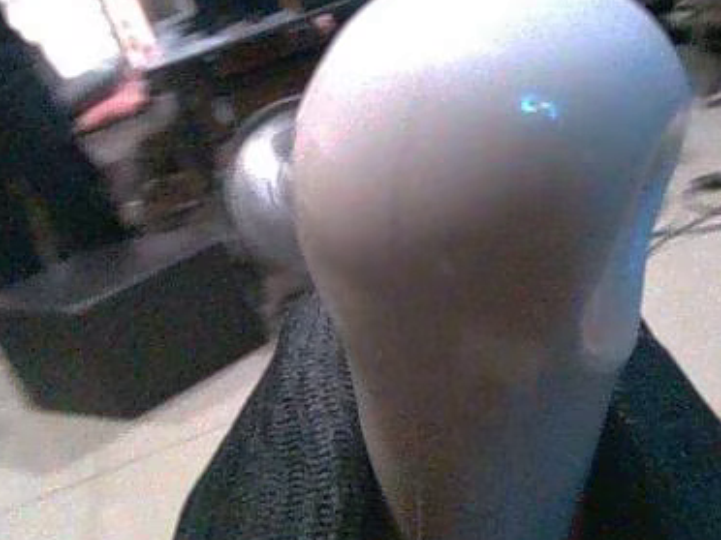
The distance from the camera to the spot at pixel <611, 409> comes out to sixty-six millimetres.
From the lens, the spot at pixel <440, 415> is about fifty-five millimetres away.
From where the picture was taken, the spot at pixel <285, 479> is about sixty-three millimetres away.
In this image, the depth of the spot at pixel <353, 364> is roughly fifty-eight millimetres.
